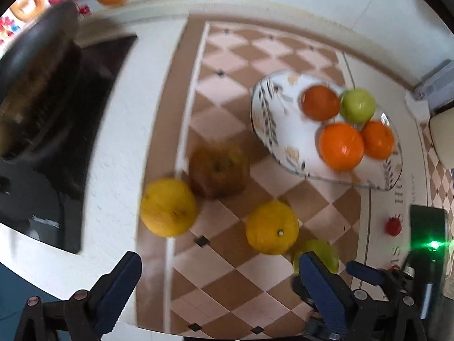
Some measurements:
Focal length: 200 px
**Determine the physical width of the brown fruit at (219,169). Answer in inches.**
2.4 in.

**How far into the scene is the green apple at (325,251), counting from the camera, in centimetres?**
19.6 cm.

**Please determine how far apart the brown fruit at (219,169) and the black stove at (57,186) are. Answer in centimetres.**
25.9 cm.

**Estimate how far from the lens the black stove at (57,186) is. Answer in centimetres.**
23.1 cm.

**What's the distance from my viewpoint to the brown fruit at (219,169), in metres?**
0.187 m.

